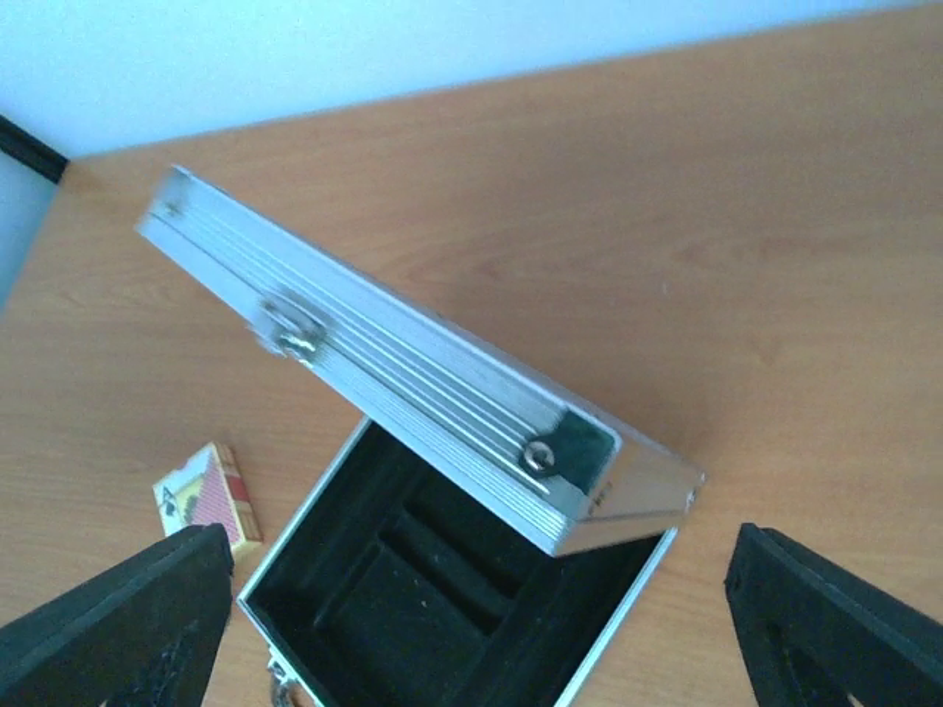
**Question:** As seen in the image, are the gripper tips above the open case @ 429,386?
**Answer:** No.

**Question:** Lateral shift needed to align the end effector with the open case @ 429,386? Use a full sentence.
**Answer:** Lining my fingers up with the open case @ 429,386 takes a sideways move of 13 mm to the left.

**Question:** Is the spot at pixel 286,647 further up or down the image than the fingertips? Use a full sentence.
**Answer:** In the image, the spot at pixel 286,647 appears further down.

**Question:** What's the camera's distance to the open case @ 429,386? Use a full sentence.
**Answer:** The distance from the camera to the open case @ 429,386 is 149 mm.

